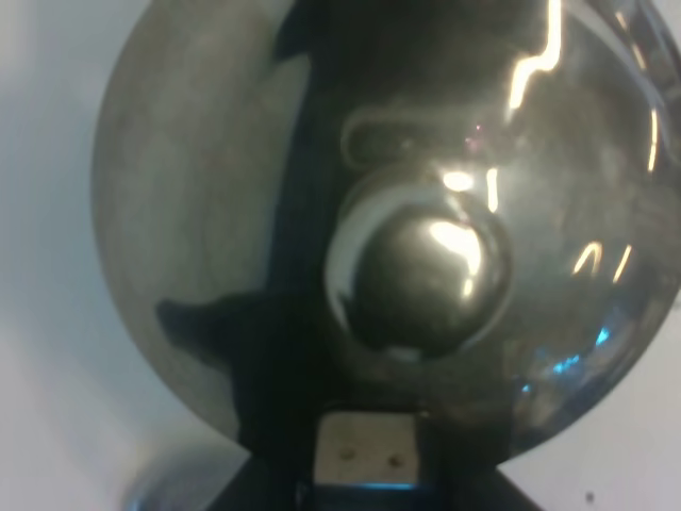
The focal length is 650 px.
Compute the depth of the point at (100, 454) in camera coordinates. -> Depth: 0.297 meters.
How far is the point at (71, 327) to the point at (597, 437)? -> It comes to 0.230 meters.
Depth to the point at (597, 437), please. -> About 0.268 meters.
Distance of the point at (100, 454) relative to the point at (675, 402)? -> Straight line: 0.247 meters.
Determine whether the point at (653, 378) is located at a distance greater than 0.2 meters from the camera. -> yes
